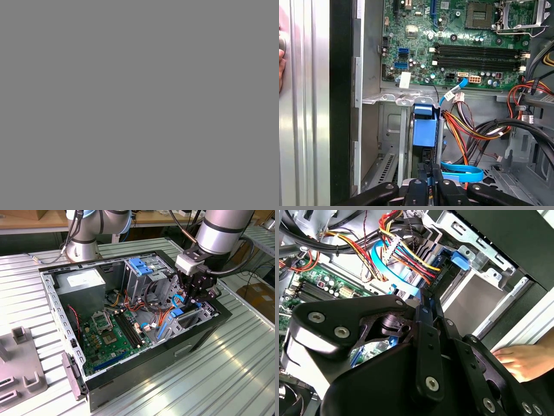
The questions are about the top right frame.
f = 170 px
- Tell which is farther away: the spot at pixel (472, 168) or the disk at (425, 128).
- the spot at pixel (472, 168)
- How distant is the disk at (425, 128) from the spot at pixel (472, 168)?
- approx. 9.1cm
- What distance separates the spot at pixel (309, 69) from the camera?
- approx. 32.2cm
